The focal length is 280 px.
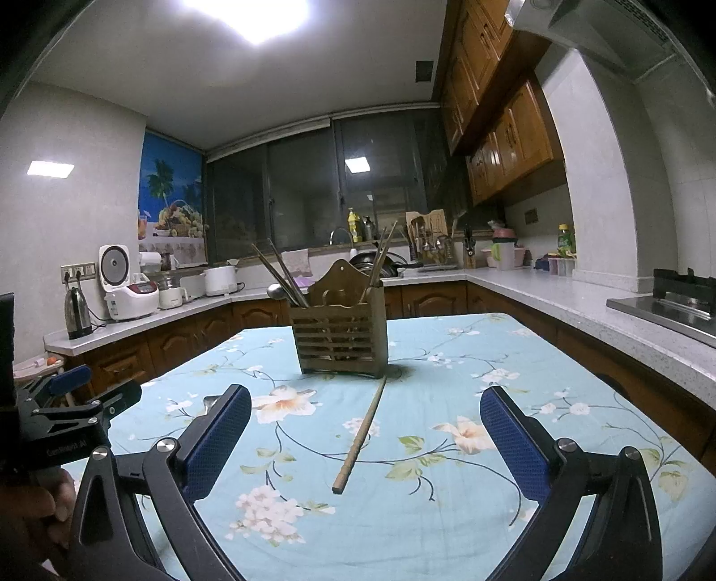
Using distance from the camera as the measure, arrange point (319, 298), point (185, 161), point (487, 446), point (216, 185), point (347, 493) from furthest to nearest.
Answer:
point (216, 185), point (185, 161), point (319, 298), point (487, 446), point (347, 493)

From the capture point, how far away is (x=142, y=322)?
92.2 cm

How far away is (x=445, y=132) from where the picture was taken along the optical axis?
1.844m

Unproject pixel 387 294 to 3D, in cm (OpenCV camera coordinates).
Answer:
(14.2, -6.3, 147.8)

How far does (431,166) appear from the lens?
6.380 ft

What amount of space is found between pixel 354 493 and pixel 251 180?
2450 millimetres

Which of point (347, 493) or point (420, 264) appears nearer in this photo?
point (347, 493)

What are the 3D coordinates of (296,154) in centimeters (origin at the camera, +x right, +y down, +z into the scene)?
(-54.1, -126.9, 201.0)

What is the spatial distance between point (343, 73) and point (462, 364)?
192.5 centimetres

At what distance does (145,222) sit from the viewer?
1.381 metres

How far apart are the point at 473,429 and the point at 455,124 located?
6.321ft

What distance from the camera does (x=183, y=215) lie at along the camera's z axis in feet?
5.851

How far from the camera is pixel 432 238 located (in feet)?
5.838

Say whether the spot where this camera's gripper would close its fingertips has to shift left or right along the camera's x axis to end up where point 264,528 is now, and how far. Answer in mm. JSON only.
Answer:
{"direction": "left", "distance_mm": 73}

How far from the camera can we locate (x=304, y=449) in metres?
0.244

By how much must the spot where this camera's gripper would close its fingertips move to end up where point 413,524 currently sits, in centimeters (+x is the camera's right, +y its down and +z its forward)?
(3.5, 11.6, 1.4)

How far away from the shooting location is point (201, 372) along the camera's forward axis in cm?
45.8

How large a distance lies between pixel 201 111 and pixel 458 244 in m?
2.145

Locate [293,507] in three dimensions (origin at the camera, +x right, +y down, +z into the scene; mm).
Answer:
(-53, 158, 169)

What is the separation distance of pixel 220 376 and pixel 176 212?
76.48 inches

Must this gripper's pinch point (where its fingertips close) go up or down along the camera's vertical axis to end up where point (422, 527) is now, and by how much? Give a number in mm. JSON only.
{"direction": "down", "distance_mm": 116}

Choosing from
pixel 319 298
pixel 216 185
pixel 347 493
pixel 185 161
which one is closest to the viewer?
pixel 347 493

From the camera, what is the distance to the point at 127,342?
0.796 meters

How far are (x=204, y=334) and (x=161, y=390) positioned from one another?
109.3 cm

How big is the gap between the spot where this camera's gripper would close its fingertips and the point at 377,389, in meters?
0.244

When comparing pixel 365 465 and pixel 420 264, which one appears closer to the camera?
pixel 365 465
